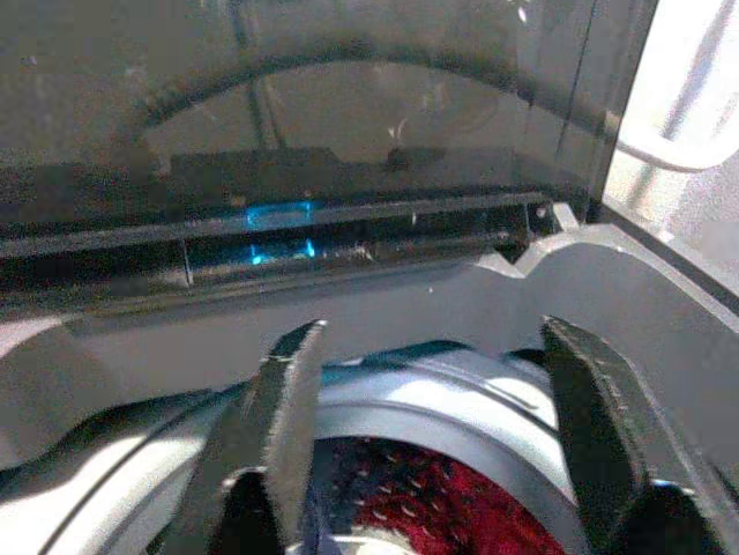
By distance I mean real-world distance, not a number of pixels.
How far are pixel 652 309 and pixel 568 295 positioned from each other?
0.05 meters

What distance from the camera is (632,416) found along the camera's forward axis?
0.07 meters

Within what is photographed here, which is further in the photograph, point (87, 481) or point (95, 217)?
point (87, 481)

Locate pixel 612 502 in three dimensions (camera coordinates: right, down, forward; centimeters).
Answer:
(3.7, 3.5, 7.2)

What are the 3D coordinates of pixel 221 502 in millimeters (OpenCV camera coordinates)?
(-21, 31, 64)

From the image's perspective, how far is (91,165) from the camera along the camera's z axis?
0.21m

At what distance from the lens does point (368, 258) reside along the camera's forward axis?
0.840ft

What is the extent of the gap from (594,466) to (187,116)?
0.21m

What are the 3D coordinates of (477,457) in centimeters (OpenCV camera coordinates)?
(8.3, 14.5, 37.7)

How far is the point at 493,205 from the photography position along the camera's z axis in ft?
0.90

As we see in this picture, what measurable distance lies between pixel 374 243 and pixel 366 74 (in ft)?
0.28

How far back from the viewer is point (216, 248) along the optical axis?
244 millimetres

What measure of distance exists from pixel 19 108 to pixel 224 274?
109 mm

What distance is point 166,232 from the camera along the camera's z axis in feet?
0.74

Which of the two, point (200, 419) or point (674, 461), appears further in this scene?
point (200, 419)

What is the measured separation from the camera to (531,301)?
298mm

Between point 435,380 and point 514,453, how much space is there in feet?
0.27

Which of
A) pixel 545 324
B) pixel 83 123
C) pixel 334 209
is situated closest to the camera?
pixel 545 324

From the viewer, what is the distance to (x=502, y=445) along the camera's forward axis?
1.174ft

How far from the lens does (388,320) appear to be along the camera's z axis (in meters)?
0.28

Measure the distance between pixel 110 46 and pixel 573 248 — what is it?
0.25 meters

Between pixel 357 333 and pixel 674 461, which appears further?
pixel 357 333

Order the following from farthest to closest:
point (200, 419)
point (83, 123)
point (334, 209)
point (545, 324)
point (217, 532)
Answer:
point (200, 419) → point (334, 209) → point (83, 123) → point (545, 324) → point (217, 532)
